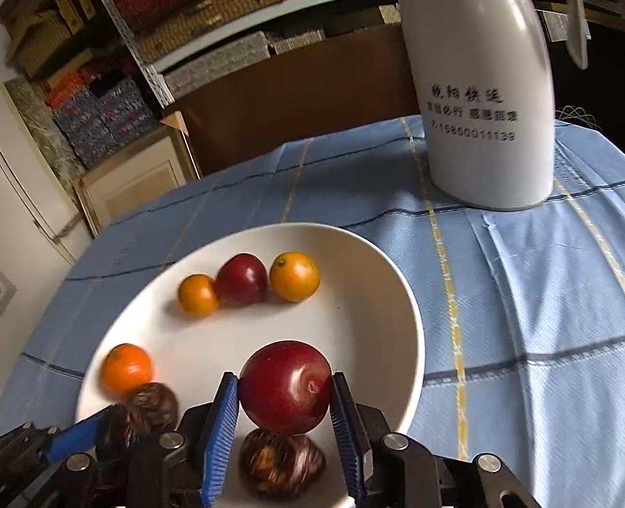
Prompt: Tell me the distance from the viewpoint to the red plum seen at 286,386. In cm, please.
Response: The red plum seen at 286,386 sits about 10.4 cm away.

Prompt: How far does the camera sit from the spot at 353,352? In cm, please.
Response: About 18.9 cm from the camera.

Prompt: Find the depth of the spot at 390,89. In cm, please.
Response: Looks like 90.4 cm.

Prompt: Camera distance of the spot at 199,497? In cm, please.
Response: Depth: 5.2 cm.

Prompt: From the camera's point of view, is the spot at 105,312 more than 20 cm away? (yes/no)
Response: Yes

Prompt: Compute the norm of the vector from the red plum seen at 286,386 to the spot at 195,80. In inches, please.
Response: They're about 46.5 in apart.

